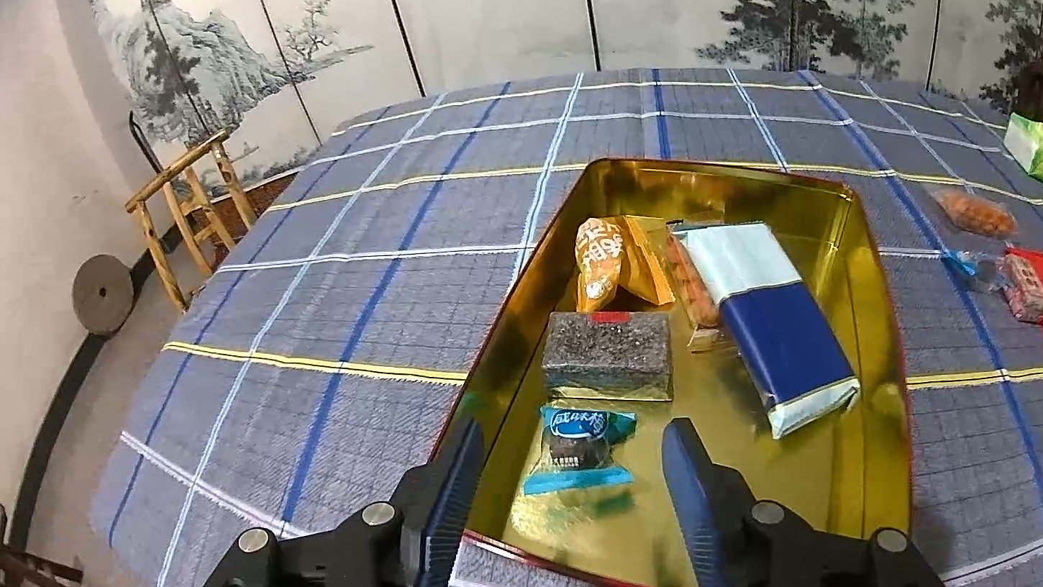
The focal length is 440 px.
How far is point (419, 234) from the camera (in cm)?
34.0
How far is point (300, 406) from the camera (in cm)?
23.9
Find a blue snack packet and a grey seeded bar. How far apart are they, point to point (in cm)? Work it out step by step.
Blue snack packet: pixel (577, 441), depth ≈ 17.4 cm
Grey seeded bar: pixel (593, 353), depth ≈ 20.0 cm
Gap in the image plane ≈ 3.4 cm
Depth gap = 20.0 - 17.4 = 2.6 cm
Total distance = √(gap in the image plane² + depth gap²) = √(3.4² + 2.6²) = 4.3 cm
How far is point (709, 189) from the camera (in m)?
0.268
